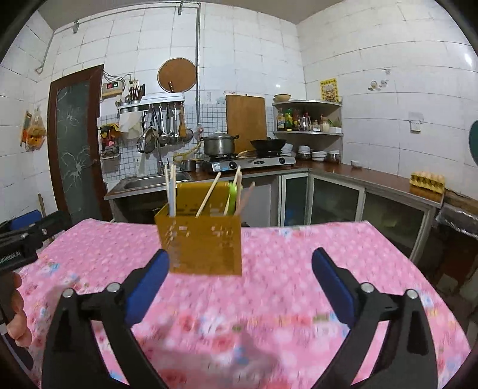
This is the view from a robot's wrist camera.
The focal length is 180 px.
(1) how wide would u say the pot at (220, 143) is
In metres, please. Answer in JSON.
Solution: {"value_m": 0.23}
(2) In this picture, how far from the camera is the pot at (220, 143)? In metres, please. Answer in JSON.
Solution: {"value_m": 1.32}
